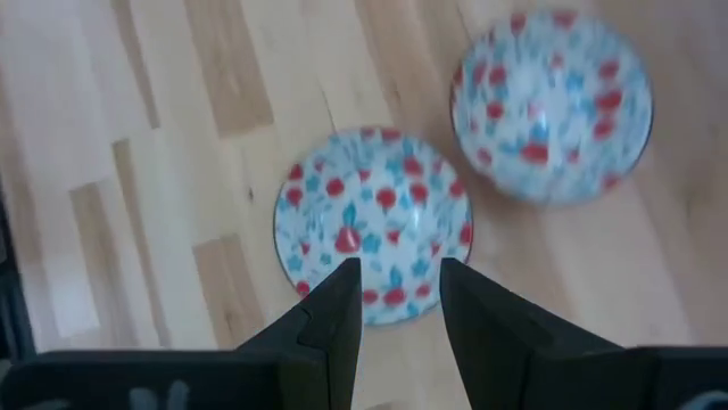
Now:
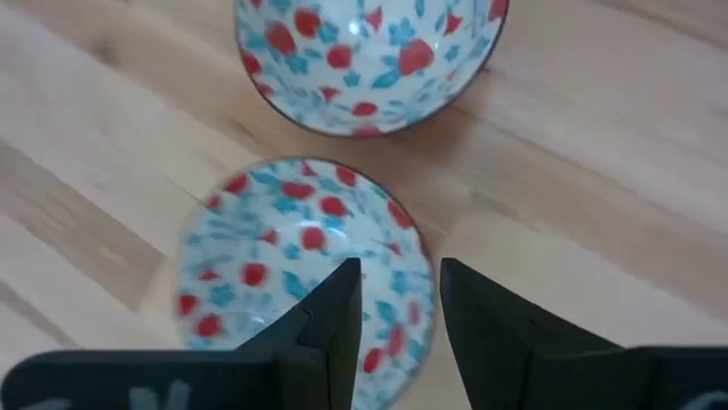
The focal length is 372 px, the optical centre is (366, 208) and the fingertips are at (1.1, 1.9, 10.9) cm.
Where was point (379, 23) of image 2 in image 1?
[532, 115]
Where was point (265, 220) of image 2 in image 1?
[373, 164]
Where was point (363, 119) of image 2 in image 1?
[482, 162]
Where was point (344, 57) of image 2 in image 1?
[496, 113]
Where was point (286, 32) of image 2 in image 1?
[483, 71]
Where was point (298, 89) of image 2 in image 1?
[463, 110]
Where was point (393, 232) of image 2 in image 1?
[444, 238]
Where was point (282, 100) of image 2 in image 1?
[456, 113]
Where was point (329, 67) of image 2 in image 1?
[484, 111]
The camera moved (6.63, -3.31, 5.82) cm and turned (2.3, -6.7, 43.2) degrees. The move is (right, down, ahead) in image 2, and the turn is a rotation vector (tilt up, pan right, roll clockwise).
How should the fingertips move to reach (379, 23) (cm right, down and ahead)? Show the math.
Same point in image 1: (532, 115)
Lens distortion: small
Corrected for the turn = (532, 115) rotated by (-2.3, 6.7, -43.2) degrees = (470, 19)
Parallax in x = 470 - 379 = 91 px
Pixels from centre = 470 - 366 = 104 px
Depth = (focal length * move right - pixels from centre * move ahead) / parallax = (372 * 6.63 - 104 * 5.82) / 91 = (2466.36 - 605.28) / 91 = 1861.08 / 91 = 20.5 cm
Right of the camera: about 0.7 cm
Down from the camera: about -10.4 cm
From the fingertips = (right, down, depth) - fingertips = (0.7, -10.4, 20.5) - (1.1, 1.9, 10.9) = (-0.4, -12.3, 9.6) cm
Is that point where the fingertips would close? no
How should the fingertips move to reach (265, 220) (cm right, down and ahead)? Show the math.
Same point in image 1: (373, 164)
Lens distortion: small
Corrected for the turn = (373, 164) rotated by (-2.3, 6.7, -43.2) degrees = (386, 169)
Parallax in x = 386 - 265 = 121 px
Pixels from centre = 386 - 366 = 20 px
Depth = (focal length * move right - pixels from centre * move ahead) / parallax = (372 * 6.63 - 20 * 5.82) / 121 = (2466.36 - 116.4) / 121 = 2349.96 / 121 = 19.4 cm
Right of the camera = (x - centre x) * depth / focal length = (265 - 366) * 19.4 / 372 = -5.3 cm
Down from the camera = (y - centre y) * depth / focal length = (220 - 208) * 19.4 / 372 = 0.6 cm
From the fingertips = (right, down, depth) - fingertips = (-5.3, 0.6, 19.4) - (1.1, 1.9, 10.9) = (-6.4, -1.3, 8.5) cm
Is that point where the fingertips would close? no
